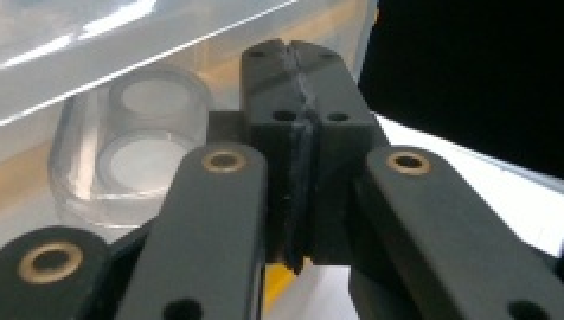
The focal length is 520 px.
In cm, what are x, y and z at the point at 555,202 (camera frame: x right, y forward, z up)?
(26.1, 51.0, -4.0)

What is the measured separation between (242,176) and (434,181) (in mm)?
29

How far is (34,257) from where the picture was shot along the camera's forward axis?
2.49 inches

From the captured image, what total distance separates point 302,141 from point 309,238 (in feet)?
0.065

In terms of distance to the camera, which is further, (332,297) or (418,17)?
(418,17)

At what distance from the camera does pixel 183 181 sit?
0.076m

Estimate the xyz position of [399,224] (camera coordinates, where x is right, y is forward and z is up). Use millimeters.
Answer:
(16, 72, -9)

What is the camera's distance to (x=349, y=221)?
0.095 m

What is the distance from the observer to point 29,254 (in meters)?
0.063

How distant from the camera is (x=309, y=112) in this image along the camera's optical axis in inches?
3.77

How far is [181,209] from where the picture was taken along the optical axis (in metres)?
0.070

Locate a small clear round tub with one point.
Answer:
[129, 141]

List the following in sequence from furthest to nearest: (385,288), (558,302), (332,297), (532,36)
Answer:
(532,36), (332,297), (385,288), (558,302)

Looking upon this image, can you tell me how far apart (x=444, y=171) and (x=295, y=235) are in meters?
0.031

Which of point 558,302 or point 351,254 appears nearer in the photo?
point 558,302

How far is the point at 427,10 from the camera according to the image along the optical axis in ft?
3.462

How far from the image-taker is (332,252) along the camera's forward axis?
10.0 centimetres
